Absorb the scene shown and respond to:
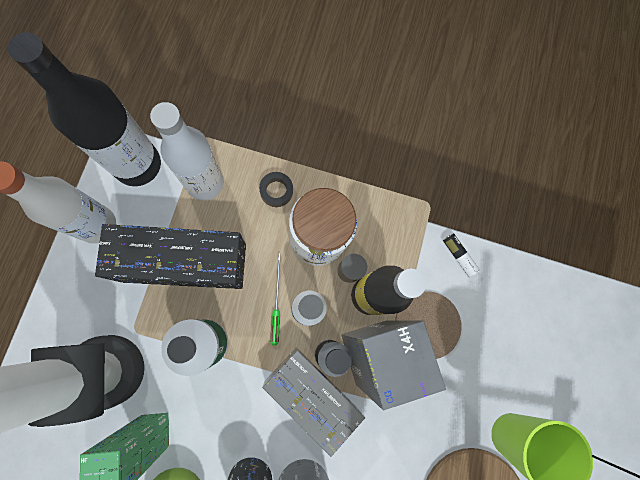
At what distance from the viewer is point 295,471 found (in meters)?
0.589

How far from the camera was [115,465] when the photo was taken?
44.5 cm

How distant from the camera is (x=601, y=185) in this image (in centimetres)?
148.0

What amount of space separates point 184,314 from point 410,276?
0.363 meters

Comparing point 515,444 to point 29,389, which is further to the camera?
point 515,444

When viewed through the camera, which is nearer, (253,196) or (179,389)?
(179,389)

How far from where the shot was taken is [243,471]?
1.872 ft

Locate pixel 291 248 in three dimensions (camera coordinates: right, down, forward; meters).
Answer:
(-0.044, 0.013, 0.683)

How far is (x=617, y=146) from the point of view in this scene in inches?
59.46

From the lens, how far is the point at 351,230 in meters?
0.565

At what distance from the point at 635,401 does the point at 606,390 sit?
48 mm

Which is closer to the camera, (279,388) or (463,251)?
(279,388)

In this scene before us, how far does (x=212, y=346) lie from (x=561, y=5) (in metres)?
1.740

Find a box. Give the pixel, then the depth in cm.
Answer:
(394, 362), 48.1 cm

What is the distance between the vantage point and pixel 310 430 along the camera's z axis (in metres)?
0.578

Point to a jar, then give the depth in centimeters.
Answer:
(321, 226), 56.3 centimeters

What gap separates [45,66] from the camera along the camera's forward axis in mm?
415

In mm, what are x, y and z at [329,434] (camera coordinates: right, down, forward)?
(12, 253, 579)

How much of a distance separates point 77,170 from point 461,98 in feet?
4.108
